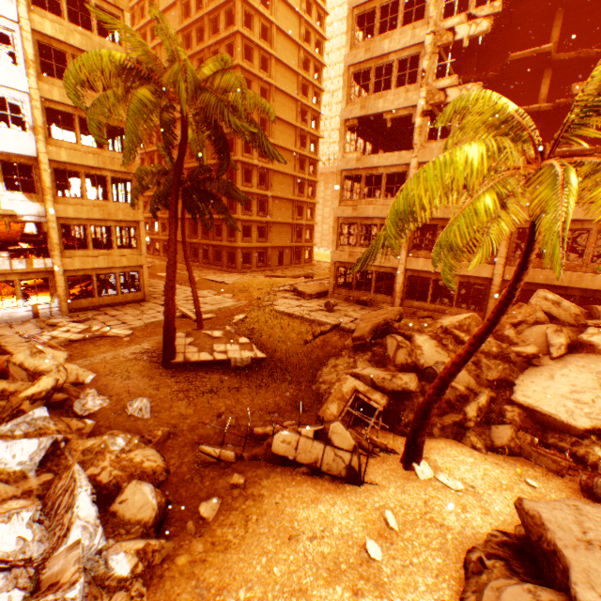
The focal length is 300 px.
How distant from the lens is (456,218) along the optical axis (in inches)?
235

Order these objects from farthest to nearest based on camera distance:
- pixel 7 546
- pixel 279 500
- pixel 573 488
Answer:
1. pixel 573 488
2. pixel 279 500
3. pixel 7 546

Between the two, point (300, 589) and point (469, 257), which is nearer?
point (300, 589)

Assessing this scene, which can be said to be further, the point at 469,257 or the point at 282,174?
the point at 282,174

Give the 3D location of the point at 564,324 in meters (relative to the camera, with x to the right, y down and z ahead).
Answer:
(11.30, 1.02, 12.84)

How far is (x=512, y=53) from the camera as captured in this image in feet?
72.0

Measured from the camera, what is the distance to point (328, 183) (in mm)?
71000

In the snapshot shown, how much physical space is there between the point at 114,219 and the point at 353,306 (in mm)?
16412

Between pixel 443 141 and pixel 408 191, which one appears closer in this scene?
pixel 408 191

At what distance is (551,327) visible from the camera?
466 inches

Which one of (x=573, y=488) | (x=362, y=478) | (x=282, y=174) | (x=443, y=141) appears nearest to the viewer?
(x=362, y=478)

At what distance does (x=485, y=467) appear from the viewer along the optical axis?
7211 mm

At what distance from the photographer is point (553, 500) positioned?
430 cm

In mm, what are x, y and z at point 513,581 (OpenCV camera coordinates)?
(2761, 3651, 3900)

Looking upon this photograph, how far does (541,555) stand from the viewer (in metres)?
4.19

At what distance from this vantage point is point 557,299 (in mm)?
12984

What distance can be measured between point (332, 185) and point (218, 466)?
234 ft

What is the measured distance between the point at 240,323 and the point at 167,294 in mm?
5621

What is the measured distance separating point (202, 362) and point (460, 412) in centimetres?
928

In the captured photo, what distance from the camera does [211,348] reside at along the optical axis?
1284 cm

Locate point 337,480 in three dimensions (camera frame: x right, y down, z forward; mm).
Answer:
(745, 3612, 6035)

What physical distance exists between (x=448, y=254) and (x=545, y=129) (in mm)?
20809

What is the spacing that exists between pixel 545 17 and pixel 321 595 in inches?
1164
